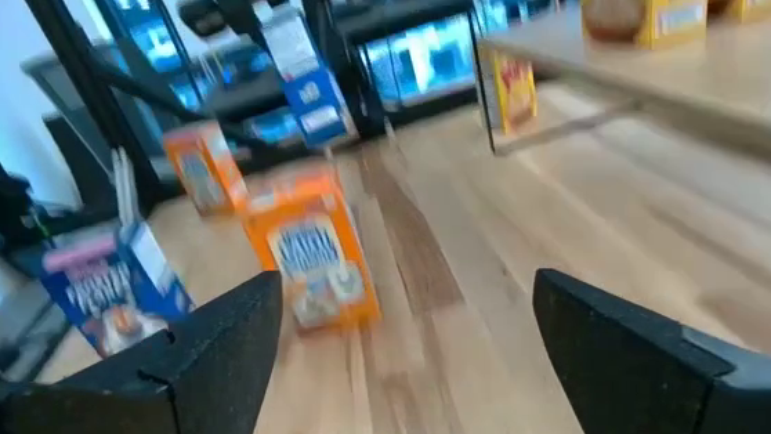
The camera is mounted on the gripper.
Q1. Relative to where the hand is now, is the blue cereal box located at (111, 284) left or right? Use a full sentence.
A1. To bring the tool in line with the blue cereal box located at (111, 284), nudge it left.

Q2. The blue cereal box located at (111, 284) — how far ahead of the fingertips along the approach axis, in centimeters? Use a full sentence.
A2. The remaining forward travel before the fingers are even with the blue cereal box located at (111, 284) is 20.5cm.

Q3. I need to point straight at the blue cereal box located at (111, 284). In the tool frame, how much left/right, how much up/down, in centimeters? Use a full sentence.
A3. To center the blue cereal box located at (111, 284) on the tool axis, the gripper moves 21.1cm to the left and 11.8cm down.

